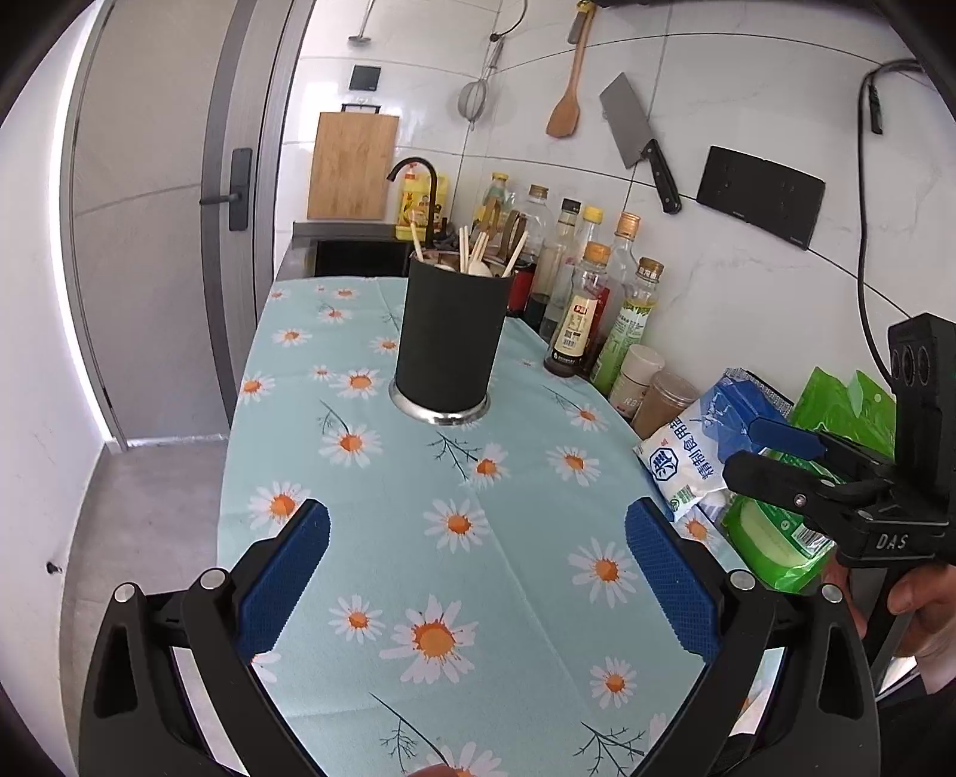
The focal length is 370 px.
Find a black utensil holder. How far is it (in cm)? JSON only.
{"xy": [449, 338], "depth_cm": 34.9}
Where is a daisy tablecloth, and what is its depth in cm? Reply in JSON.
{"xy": [419, 491], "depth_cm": 31.4}
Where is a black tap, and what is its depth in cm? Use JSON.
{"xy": [433, 204], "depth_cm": 98.3}
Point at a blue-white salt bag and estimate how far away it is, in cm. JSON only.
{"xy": [699, 443], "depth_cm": 35.3}
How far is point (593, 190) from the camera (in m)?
0.555
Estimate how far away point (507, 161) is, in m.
0.803
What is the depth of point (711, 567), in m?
0.071
